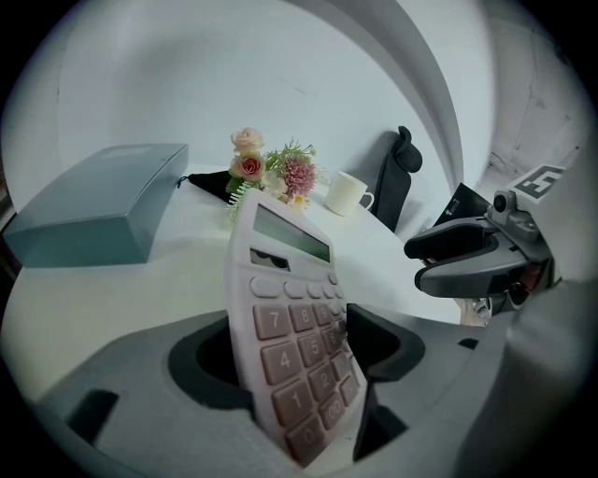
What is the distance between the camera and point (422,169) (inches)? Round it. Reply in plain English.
Looking through the camera, point (422,169) is about 33 inches away.
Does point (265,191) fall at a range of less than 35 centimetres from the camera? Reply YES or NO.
YES
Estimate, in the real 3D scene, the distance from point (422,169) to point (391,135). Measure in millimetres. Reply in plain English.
From point (422,169) to point (391,135) it is 576 millimetres.
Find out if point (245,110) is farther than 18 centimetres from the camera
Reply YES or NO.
YES
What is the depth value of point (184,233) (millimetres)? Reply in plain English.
From where the picture was taken, point (184,233) is about 146 millimetres away.
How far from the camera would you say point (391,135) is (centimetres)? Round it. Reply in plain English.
The distance from the camera to point (391,135) is 55 centimetres.
